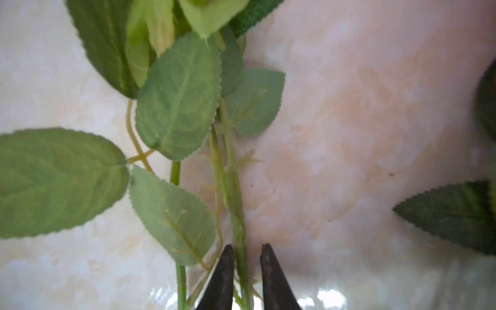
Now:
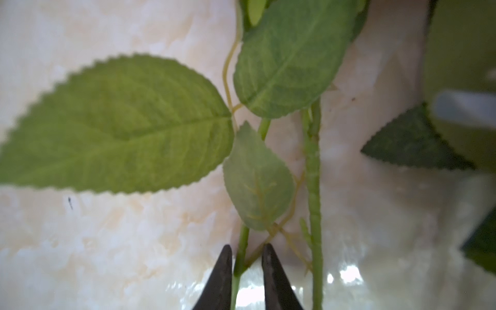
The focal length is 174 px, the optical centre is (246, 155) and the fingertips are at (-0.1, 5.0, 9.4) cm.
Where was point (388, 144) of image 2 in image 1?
[423, 211]
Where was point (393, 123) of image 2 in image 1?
[431, 193]
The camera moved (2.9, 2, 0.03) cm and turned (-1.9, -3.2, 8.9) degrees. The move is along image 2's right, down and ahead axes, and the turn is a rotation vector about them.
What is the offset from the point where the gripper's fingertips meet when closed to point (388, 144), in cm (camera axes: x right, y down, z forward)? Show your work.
In image 1: (423, 211)
Lens distortion: small
Without the rotation = (423, 211) rotated by (1.9, 3.2, -8.9) degrees = (449, 178)
Disparity in x = 449 - 388 = 61 px
Pixels from centre = 449 - 246 = 203 px
Depth = (focal length * move right - pixels from centre * move ahead) / disparity = (174 * 2.9 - 203 * 0.03) / 61 = (504.6 - 6.09) / 61 = 498.51 / 61 = 8.2 cm
Right of the camera = (x - centre x) * depth / focal length = (388 - 246) * 8.2 / 174 = 6.7 cm
Down from the camera = (y - centre y) * depth / focal length = (144 - 155) * 8.2 / 174 = -0.5 cm
Offset = (right, down, depth) - fingertips = (6.7, -0.5, 8.2) - (-0.1, 5.0, 9.4) = (6.8, -5.5, -1.2) cm
Would the fingertips close on that exact spot? no
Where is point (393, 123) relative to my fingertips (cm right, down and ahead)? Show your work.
In image 1: (431, 193)
Lens distortion: small
Without the rotation = (431, 193) rotated by (1.9, 3.2, -8.9) degrees = (456, 158)
Disparity in x = 456 - 393 = 63 px
Pixels from centre = 456 - 246 = 210 px
Depth = (focal length * move right - pixels from centre * move ahead) / disparity = (174 * 2.9 - 210 * 0.03) / 63 = (504.6 - 6.3) / 63 = 498.3 / 63 = 7.9 cm
Right of the camera = (x - centre x) * depth / focal length = (393 - 246) * 7.9 / 174 = 6.7 cm
Down from the camera = (y - centre y) * depth / focal length = (123 - 155) * 7.9 / 174 = -1.5 cm
Offset = (right, down, depth) - fingertips = (6.7, -1.5, 7.9) - (-0.1, 5.0, 9.4) = (6.8, -6.5, -1.5) cm
Would the fingertips close on that exact spot? no
